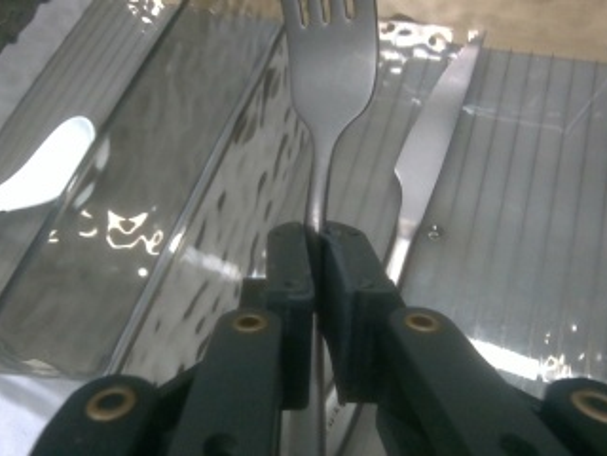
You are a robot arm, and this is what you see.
Of the metal fork seen at (331, 86) and the knife seen at (433, 133), which sits deeper in the scene? Use a full sentence.
Of the metal fork seen at (331, 86) and the knife seen at (433, 133), the one with the larger depth is the knife.
Is the point at (600, 228) or is the point at (353, 23) the farther one from the camera? Use a full sentence.
Seen from the camera, of the point at (600, 228) and the point at (353, 23) the further one is the point at (600, 228).
How far do you reckon the metal fork seen at (331, 86) is from the point at (600, 228)? Use a full sentence.
The actual distance between the metal fork seen at (331, 86) and the point at (600, 228) is close to 16.3 centimeters.
Estimate the true distance between the knife seen at (433, 133) and the point at (110, 143). Use a full sentence.
The estimated distance from the point at (110, 143) to the knife seen at (433, 133) is 15.4 centimeters.
Tell me the distance between the camera and the point at (118, 358). Use a full sentence.
The range from the camera to the point at (118, 358) is 18.9 centimeters.
